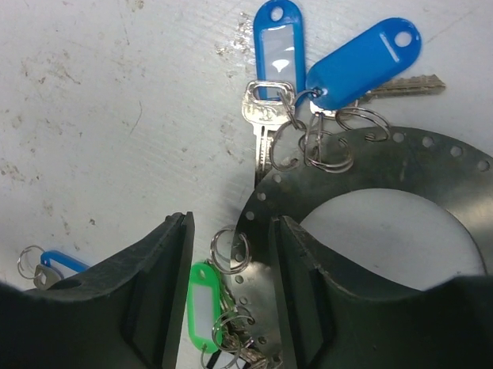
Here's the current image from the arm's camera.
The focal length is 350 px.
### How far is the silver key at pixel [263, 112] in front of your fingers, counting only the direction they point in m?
0.043

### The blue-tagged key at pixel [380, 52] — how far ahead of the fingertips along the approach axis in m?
0.045

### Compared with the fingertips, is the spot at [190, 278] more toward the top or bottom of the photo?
bottom

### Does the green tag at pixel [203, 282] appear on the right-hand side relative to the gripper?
no

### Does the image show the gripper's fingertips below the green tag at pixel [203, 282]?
no

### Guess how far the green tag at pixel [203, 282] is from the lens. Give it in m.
0.184

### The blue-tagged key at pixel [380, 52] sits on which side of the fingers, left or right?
right

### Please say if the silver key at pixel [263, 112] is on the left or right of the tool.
right

